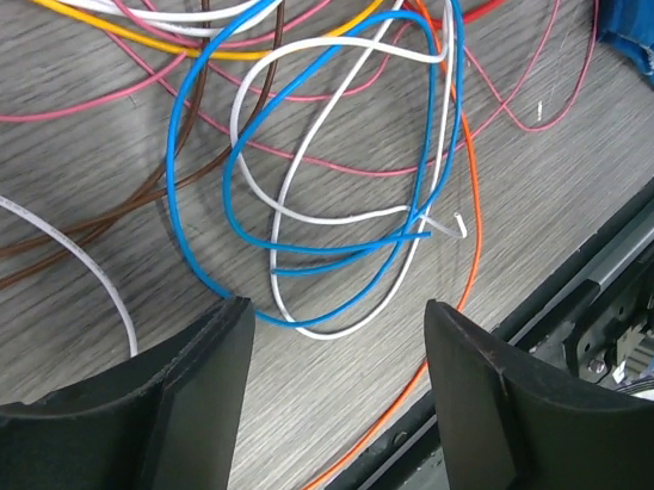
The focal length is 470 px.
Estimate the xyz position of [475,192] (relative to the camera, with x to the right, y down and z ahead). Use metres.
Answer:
(0.063, -0.022, 0.195)

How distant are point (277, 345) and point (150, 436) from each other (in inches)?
3.80

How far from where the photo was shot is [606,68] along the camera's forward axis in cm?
23.0

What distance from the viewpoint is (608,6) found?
0.204 meters

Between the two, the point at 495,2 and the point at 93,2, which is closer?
the point at 93,2

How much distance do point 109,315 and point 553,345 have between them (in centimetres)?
25.3

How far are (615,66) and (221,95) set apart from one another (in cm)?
21.1

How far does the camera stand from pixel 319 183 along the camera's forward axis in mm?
156

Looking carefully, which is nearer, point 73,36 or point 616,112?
point 73,36

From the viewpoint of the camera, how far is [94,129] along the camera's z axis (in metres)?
0.117

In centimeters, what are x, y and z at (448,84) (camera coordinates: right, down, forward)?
(4.4, -5.8, 16.8)

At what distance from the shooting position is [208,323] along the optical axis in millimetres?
115

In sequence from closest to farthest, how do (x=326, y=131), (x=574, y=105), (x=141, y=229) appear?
1. (x=141, y=229)
2. (x=326, y=131)
3. (x=574, y=105)

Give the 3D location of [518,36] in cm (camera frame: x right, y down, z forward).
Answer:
(7.9, -8.6, 18.8)

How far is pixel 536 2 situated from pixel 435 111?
2.70 inches

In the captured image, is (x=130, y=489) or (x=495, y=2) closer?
(x=130, y=489)

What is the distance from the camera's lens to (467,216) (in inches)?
8.00

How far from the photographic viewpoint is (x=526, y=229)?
0.232m

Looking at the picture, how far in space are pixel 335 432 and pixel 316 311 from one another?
6.0 centimetres

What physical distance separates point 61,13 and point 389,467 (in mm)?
231

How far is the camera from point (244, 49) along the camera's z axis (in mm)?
130

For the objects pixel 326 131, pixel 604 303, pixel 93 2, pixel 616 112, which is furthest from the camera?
pixel 604 303

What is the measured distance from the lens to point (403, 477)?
9.21 inches
